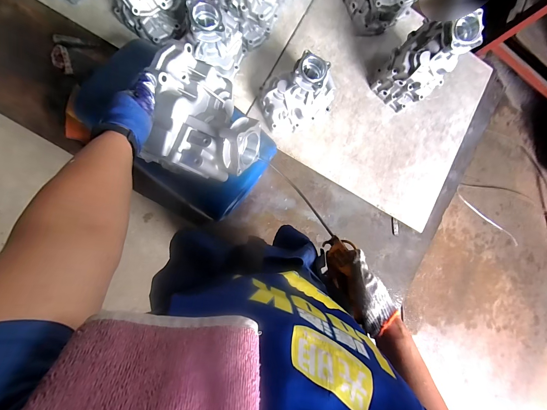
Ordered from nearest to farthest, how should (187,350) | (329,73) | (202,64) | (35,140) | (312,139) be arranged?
(187,350) → (202,64) → (329,73) → (312,139) → (35,140)

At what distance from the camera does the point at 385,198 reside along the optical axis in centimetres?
96.5

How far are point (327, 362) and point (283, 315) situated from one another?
0.045 m

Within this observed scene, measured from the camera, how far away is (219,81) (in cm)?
53.9

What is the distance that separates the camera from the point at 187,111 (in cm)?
48.9

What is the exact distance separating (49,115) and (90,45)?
25.8 centimetres

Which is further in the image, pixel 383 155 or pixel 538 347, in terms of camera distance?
pixel 538 347

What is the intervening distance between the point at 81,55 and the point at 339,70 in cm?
85.9

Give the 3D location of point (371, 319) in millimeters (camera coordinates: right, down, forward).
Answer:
(148, 171, 380)

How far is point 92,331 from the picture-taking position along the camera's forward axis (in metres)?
0.131

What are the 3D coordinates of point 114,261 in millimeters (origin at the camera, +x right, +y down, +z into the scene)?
(-157, 55, 258)

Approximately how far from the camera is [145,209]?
48.99 inches

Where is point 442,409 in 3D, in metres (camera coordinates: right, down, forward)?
(0.227, 0.274, 0.334)

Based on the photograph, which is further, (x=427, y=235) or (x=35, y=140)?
(x=35, y=140)

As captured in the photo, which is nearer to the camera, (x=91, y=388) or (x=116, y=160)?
(x=91, y=388)

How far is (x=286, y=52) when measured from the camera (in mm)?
940

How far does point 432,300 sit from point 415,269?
2.210ft

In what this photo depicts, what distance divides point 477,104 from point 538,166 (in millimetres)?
939

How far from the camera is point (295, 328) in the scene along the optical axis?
0.194m

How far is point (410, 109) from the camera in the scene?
3.223 ft

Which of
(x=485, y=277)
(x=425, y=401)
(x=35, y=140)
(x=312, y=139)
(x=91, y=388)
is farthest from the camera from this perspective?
(x=485, y=277)

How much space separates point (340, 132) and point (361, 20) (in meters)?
0.421

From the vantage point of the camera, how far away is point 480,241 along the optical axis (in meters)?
1.492
